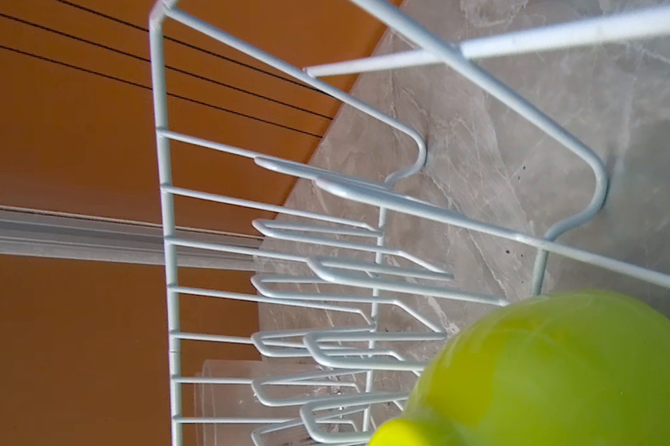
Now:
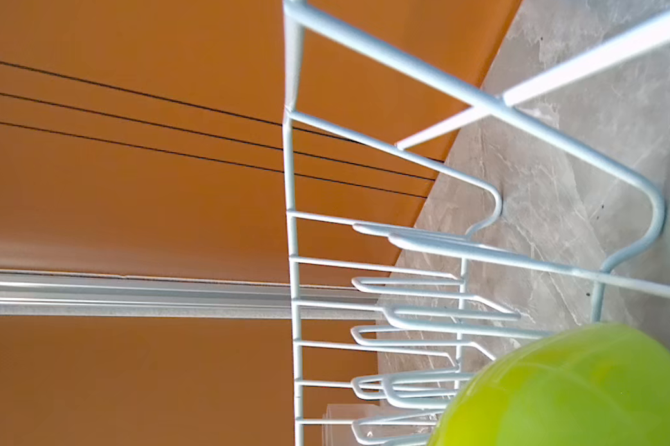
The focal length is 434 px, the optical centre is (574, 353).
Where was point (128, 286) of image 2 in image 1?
out of view
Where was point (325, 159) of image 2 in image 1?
[187, 74]
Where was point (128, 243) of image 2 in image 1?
out of view
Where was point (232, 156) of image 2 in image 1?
[63, 55]
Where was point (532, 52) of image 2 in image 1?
out of view
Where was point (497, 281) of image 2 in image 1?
[410, 234]
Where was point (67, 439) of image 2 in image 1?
out of view
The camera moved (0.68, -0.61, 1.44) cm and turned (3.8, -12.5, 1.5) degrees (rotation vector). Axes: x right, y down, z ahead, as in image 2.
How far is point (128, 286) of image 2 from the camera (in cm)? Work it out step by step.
Same point in image 1: out of view, so can't triangulate
Estimated depth ≈ 60.1 cm
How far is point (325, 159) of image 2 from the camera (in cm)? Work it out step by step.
Same point in image 1: (187, 74)
Lens distortion: small, but non-square pixels can throw off triangulation
Estimated depth ≈ 42.6 cm
